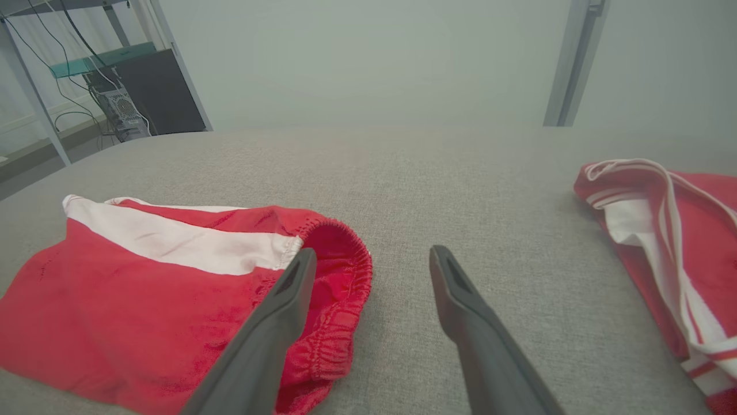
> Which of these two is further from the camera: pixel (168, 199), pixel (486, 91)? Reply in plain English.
Pixel (486, 91), I'd say.
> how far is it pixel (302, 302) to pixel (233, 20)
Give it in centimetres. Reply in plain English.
Estimated: 89.5 cm.
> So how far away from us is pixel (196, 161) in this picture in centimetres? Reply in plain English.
About 41.4 cm from the camera.
